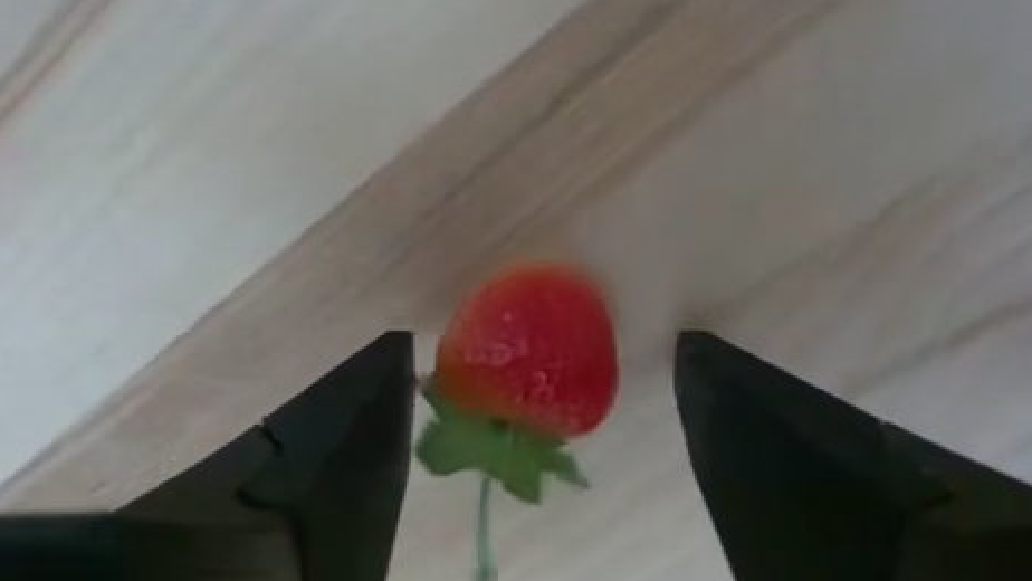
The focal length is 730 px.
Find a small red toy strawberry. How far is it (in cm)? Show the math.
Pixel: (521, 385)
Opposite edges: (425, 394), (565, 439)
Size in the image = √((565 − 425)² + (439 − 394)²) = 147 px
Actual size ≈ 2.1 cm
Depth = focal length × actual size / size in the image = 730 × 2.1 / 147 = 10.4 cm
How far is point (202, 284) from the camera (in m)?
0.118
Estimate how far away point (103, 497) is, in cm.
14.0
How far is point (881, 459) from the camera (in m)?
0.067
